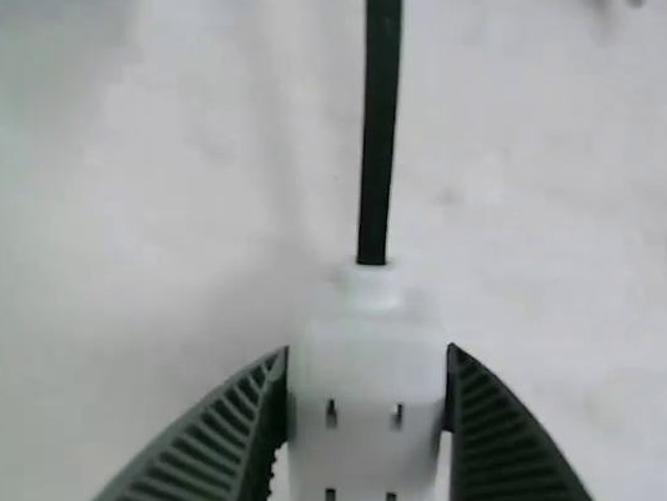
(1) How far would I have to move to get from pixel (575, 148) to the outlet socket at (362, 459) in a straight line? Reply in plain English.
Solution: A string stretched from pixel (575, 148) to the outlet socket at (362, 459) would measure 7.6 centimetres.
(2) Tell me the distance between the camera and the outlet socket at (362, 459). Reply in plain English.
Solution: The outlet socket at (362, 459) sits 10.9 centimetres from the camera.
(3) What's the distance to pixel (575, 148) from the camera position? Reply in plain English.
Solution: Relative to the camera, pixel (575, 148) sits at a depth of 11.7 centimetres.
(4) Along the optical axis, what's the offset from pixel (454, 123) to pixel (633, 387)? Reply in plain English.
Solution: The additional distance from the camera to pixel (633, 387), beyond pixel (454, 123), is 3.2 centimetres.
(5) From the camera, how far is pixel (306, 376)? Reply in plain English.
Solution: Pixel (306, 376) has a depth from the camera of 10.6 centimetres.
